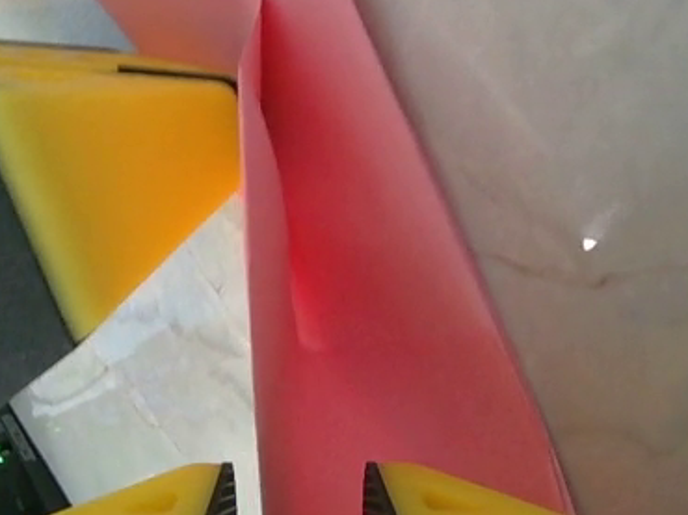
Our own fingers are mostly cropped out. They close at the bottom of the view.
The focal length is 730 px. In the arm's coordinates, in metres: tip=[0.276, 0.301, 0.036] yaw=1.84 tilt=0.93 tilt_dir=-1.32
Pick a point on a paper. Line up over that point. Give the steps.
Paper: at (352, 298)
Going straight down, the gripper lands at: (435, 419)
Error right in the image ≈ -0.017 m
Error up in the image ≈ 0.012 m
Image right, in the arm's axes = (cos(yaw), sin(yaw)) = (cos(1.84), sin(1.84)) = (-0.266, 0.964)
Image up, in the arm's axes = (-sin(yaw), cos(yaw)) = (-0.964, -0.266)
Move = error right × image right + error up × image up = -0.017 × (-0.266, 0.964) + 0.012 × (-0.964, -0.266) = (-0.007, -0.020) m
New position = tip + move = (0.276, 0.301) + (-0.007, -0.020) = (0.269, 0.281) m
Distance to move = √((-0.007)² + (-0.020)²) = 0.021 m
Lined up already (within 0.02 m)? 0.021 ≥ 0.02, so no
